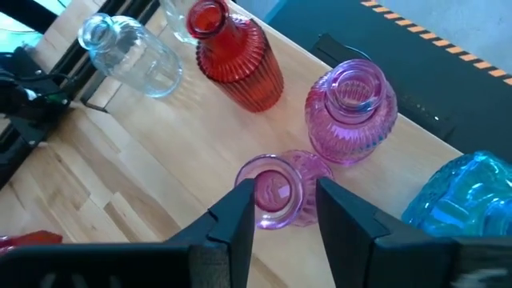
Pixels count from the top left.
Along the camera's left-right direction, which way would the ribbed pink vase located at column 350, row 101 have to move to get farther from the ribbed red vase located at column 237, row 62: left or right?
right
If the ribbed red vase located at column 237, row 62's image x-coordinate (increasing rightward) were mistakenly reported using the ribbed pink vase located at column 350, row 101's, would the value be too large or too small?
too large
